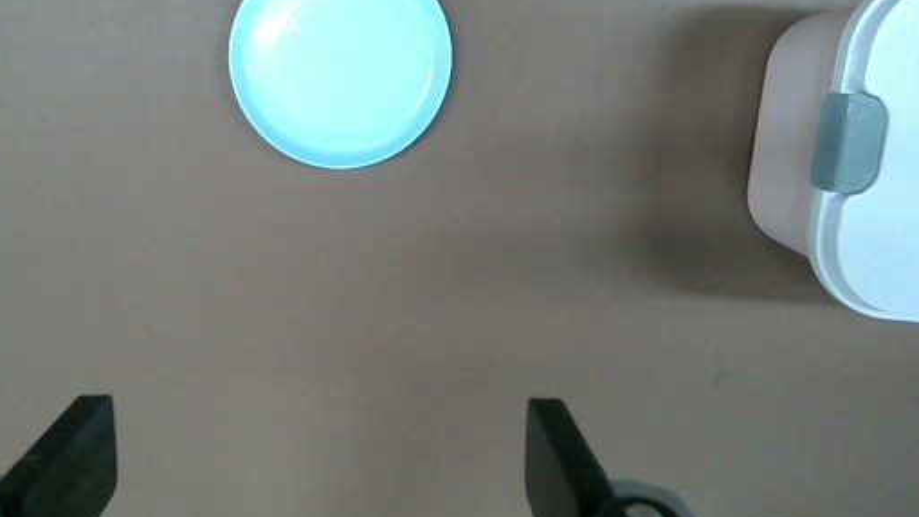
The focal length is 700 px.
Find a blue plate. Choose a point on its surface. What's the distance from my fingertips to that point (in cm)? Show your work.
Where the fingertips would meet: at (320, 437), depth ≈ 16.4 cm
Blue plate: at (341, 35), depth ≈ 58.9 cm
Ahead = object depth - fingertip depth = 58.9 - 16.4 = 42.5 cm
Right of the fingertips ≈ -0.9 cm
Down from the fingertips ≈ -17.9 cm
Distance = sqrt(ahead^2 + right^2 + down^2) = sqrt(42.5^2 + (-0.9)^2 + (-17.9)^2) = 46.1 cm
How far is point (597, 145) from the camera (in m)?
0.61
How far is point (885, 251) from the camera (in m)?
0.46
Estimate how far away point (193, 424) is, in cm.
65.0
